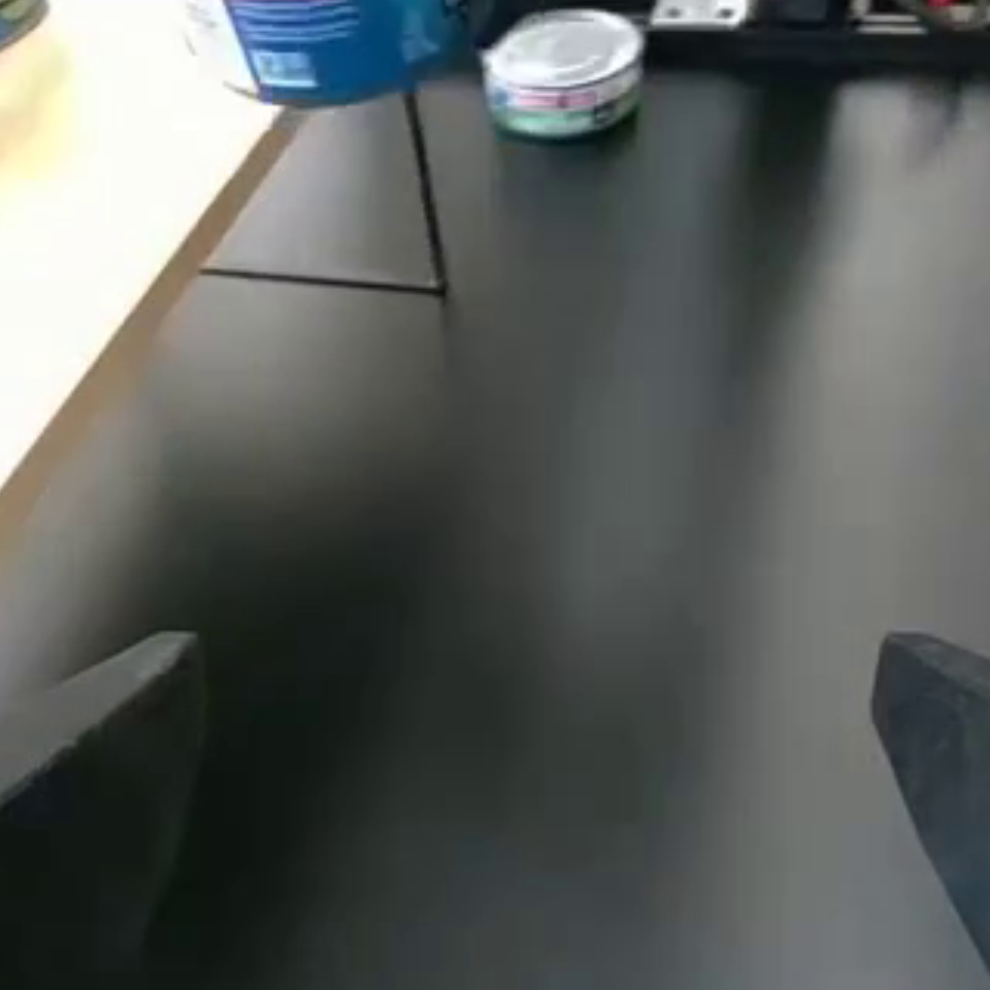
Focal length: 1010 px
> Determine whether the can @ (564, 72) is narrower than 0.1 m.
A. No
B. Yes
B.
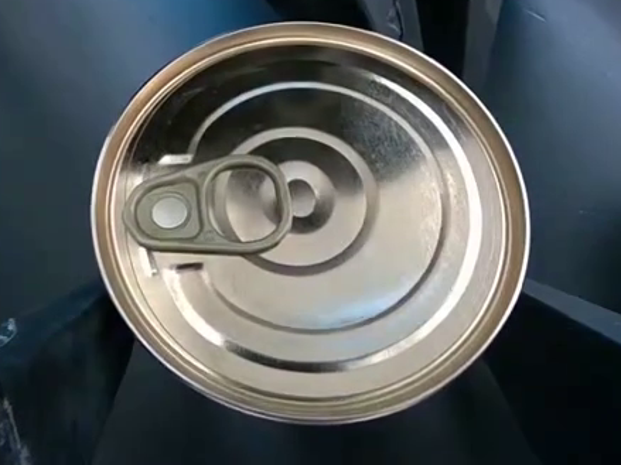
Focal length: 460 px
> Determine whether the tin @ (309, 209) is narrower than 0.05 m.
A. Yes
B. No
B.
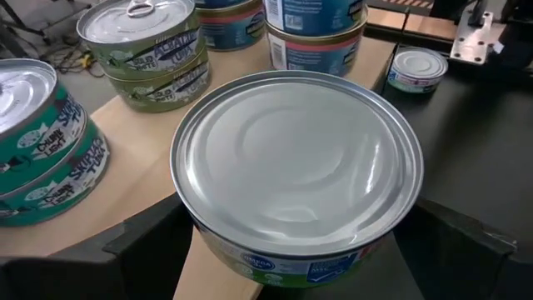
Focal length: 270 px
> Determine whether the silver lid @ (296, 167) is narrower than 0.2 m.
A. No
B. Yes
B.
